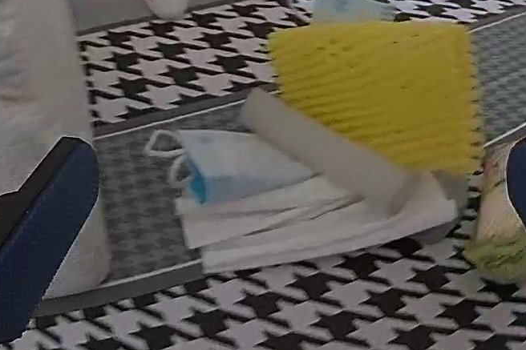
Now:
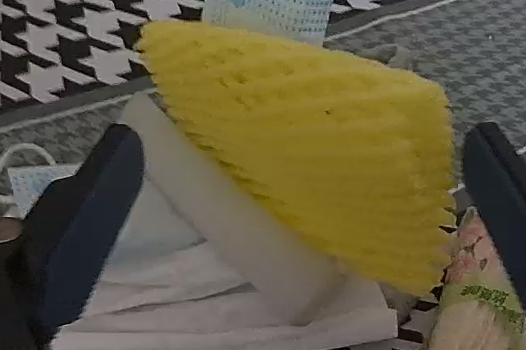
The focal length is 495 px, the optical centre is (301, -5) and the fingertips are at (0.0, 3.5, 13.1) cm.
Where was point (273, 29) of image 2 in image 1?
[371, 21]
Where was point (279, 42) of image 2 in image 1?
[378, 26]
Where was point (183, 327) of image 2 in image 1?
[306, 231]
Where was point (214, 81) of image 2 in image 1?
[329, 60]
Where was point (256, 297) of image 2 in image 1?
[360, 204]
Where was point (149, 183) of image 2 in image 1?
[272, 146]
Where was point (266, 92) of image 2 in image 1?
[369, 61]
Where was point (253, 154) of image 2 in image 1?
[356, 103]
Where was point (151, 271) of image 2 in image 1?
[279, 199]
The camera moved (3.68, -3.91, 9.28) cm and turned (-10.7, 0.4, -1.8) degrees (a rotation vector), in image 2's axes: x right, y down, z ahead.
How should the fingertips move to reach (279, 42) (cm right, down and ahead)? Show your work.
Match in image 1: (378, 26)
Lens distortion: small
Corrected for the turn = (378, 26) rotated by (10.7, -0.4, 1.8) degrees = (375, -64)
Parallax in y = -64 - 42 = -106 px
Pixels from centre = -64 - (-5) = -59 px
Depth = (focal length * move down - pixels from centre * move ahead) / parallax = (495 * (-3.91) - (-59) * 9.28) / (-106) = (-1935.45 - (-547.52)) / (-106) = -1387.93 / (-106) = 13.1 cm
Right of the camera = (x - centre x) * depth / focal length = (279 - 301) * 13.1 / 495 = -0.6 cm
Down from the camera = (y - centre y) * depth / focal length = (42 - (-5)) * 13.1 / 495 = 1.2 cm
From the fingertips = (right, down, depth) - fingertips = (-0.6, 1.2, 13.1) - (0.0, 3.5, 13.1) = (-0.6, -2.3, 0.0) cm
Is that point where the fingertips would close? no
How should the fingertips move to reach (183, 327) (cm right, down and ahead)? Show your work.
Match in image 1: (306, 231)
Lens distortion: too large to triangulate
Depth: about 13.0 cm
Right of the camera: about -3.8 cm
Down from the camera: about 10.8 cm
From the fingertips = (right, down, depth) - fingertips = (-3.8, 10.8, 13.0) - (0.0, 3.5, 13.1) = (-3.8, 7.3, -0.1) cm
Is that point where the fingertips would close? no
